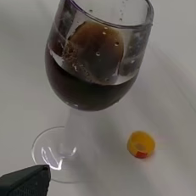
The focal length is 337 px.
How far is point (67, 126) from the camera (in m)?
0.363
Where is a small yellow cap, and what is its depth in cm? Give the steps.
Location: (141, 144)
Opposite edges: (127, 142), (155, 147)
Apparent size = √((155 − 127)² + (147 − 142)²) = 28 px
Actual size ≈ 3.1 cm
Distance = focal length × actual size ÷ apparent size = 337 × 3.1 ÷ 28 = 37.3 cm
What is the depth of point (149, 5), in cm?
22.5
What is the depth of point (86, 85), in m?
0.234
